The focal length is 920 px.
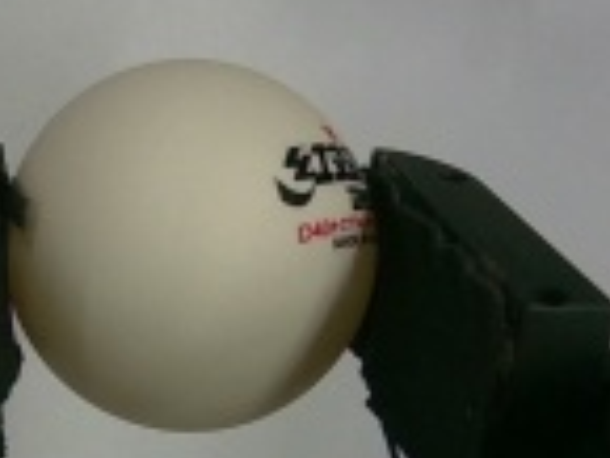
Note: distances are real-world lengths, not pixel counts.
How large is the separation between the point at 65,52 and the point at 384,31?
0.087 metres

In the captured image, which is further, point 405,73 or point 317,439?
point 405,73

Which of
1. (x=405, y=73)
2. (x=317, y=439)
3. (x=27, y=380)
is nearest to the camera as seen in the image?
(x=27, y=380)

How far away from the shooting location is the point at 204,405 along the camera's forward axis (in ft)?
0.305

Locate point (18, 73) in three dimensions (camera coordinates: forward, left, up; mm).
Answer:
(224, 73, 40)

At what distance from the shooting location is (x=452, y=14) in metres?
0.263

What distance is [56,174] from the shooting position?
0.299 ft

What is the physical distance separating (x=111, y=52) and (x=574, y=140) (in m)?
0.128

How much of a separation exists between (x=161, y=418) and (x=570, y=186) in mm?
194

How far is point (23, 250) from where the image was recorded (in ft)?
0.308

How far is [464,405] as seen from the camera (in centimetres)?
8.4

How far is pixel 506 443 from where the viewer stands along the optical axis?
8.0 centimetres

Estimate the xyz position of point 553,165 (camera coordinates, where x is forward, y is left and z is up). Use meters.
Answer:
(0.266, -0.064, 0.017)

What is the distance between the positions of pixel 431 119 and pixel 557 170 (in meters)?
0.037

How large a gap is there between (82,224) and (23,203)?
11 mm

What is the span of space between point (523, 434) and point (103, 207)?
0.041 m

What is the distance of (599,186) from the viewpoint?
0.269m

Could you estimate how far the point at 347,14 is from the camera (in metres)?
0.254

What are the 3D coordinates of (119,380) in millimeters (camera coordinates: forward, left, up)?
(91, 19, -15)

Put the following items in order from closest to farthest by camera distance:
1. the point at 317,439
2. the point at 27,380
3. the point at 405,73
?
the point at 27,380
the point at 317,439
the point at 405,73

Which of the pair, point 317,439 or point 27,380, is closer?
point 27,380

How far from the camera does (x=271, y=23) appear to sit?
24.7cm
